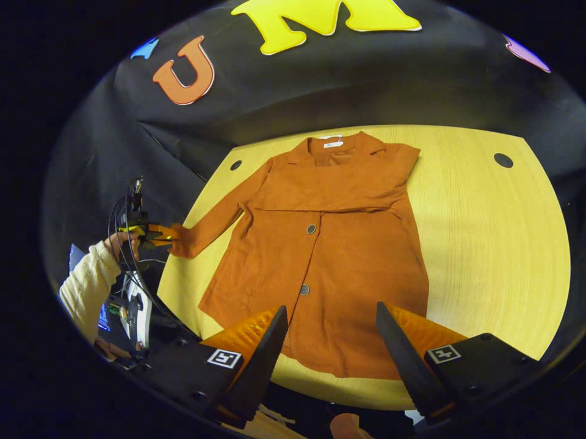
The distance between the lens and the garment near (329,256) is 0.33 metres.
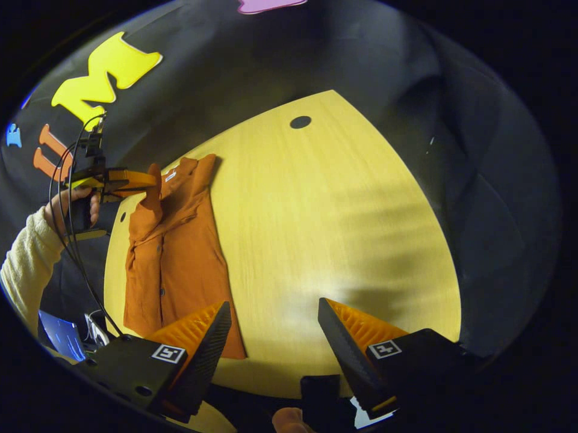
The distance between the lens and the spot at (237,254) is 0.31 metres.
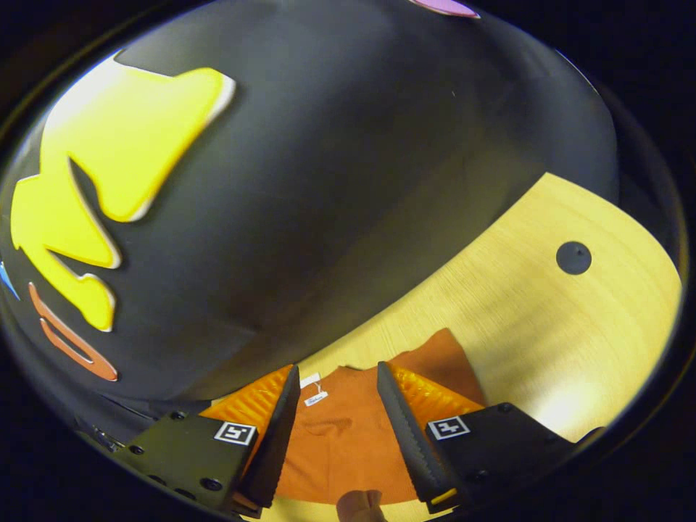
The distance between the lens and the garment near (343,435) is 0.29 metres.
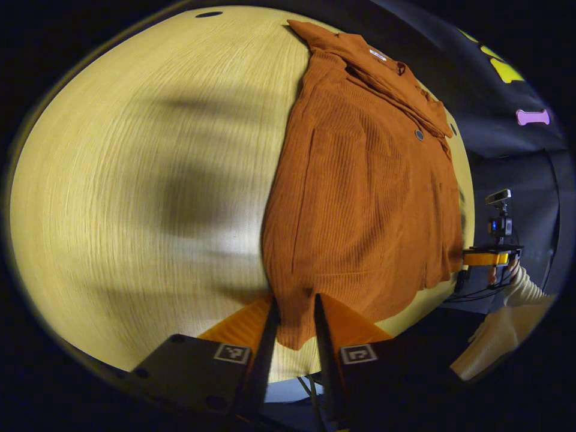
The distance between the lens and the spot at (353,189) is 0.15 metres.
